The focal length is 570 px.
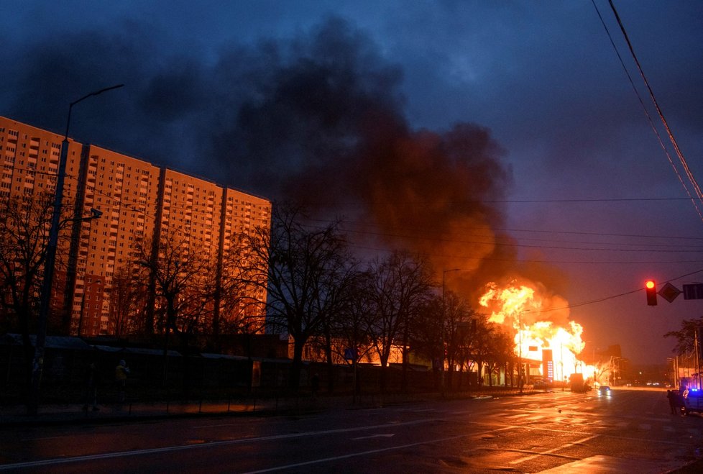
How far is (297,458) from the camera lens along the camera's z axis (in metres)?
10.7

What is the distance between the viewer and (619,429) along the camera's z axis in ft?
66.6

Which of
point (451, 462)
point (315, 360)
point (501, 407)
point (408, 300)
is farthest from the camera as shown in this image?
point (315, 360)

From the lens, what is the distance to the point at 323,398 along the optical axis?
120 ft

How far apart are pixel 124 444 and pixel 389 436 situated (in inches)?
261

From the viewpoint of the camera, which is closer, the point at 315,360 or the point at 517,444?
the point at 517,444

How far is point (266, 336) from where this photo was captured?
75250 mm

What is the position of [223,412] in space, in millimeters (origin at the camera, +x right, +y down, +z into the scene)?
(-4996, 6868, 22188)

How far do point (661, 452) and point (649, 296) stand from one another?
31.0 feet

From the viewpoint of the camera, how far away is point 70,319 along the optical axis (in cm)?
6372

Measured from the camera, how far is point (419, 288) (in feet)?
165

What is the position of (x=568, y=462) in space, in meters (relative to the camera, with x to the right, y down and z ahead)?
(4.43, 4.61, 11.58)

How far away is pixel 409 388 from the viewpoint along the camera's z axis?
60938mm

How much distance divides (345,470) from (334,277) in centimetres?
2952

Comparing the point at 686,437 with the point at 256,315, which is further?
the point at 256,315

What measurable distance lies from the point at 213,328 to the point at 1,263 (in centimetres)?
1365

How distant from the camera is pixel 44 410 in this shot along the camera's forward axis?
2003cm

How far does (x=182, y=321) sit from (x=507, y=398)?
1077 inches

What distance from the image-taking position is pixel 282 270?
39.6m

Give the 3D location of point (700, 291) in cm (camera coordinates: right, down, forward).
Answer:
(1599, 250, 2597)

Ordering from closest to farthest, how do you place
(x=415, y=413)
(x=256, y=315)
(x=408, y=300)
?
(x=415, y=413)
(x=256, y=315)
(x=408, y=300)

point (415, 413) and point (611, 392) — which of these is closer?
point (415, 413)

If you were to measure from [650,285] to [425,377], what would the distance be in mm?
49878
